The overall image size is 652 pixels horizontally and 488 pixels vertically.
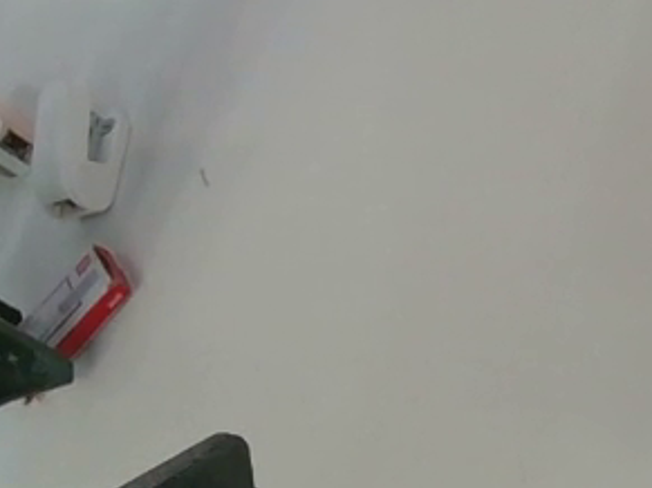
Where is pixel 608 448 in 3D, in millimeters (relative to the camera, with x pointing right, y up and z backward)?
(92, -67, -302)

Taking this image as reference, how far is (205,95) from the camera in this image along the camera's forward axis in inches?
20.85

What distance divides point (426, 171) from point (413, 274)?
1.89 inches

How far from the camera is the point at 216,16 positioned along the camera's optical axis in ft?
1.827

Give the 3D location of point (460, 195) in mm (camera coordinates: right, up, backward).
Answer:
(55, 19, -392)

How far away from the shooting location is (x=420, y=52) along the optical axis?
0.446 meters

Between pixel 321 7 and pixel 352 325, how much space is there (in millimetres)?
185

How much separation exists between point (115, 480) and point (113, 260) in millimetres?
113

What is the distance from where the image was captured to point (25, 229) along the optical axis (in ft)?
1.873

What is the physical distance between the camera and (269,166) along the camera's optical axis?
0.473 m

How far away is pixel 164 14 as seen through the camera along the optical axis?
0.588 m

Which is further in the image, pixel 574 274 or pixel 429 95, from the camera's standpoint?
pixel 429 95

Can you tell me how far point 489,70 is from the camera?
0.415m

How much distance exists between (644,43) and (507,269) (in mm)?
105

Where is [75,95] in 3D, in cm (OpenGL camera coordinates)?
(-12.2, 7.4, -54.0)

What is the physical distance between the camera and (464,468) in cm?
33.3

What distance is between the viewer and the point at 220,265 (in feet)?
1.516

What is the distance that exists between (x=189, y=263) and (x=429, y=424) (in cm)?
16.8
